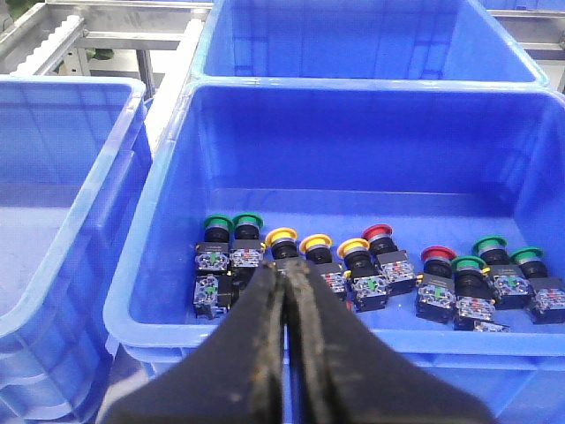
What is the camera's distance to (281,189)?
0.596m

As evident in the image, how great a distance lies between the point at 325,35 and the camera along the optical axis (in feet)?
2.559

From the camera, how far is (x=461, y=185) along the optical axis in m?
0.587

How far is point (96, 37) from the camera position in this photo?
108.7cm

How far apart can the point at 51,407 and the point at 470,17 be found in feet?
2.494

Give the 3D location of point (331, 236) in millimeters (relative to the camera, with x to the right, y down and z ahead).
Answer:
(60, 55, 538)

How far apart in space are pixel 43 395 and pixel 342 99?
40.0 centimetres

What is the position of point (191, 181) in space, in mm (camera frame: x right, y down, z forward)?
(-99, -12, 464)

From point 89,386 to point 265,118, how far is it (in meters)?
0.327

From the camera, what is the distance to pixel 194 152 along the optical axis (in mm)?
483

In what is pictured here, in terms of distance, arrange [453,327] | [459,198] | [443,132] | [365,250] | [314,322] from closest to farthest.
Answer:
1. [314,322]
2. [453,327]
3. [365,250]
4. [443,132]
5. [459,198]

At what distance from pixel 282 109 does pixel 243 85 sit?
5.4 centimetres

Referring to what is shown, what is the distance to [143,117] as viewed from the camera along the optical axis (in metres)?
0.477

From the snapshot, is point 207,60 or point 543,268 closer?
point 543,268

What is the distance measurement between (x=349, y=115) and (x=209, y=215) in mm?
215

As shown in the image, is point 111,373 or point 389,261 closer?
point 111,373

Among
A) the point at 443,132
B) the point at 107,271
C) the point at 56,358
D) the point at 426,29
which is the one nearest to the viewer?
the point at 56,358

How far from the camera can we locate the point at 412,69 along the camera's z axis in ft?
2.654

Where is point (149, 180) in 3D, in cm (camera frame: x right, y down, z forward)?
(-11.3, -1.0, 36.7)

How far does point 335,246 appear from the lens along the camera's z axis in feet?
1.727

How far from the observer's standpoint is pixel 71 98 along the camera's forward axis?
0.502 meters

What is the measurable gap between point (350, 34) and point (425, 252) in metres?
0.454

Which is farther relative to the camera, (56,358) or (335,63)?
(335,63)
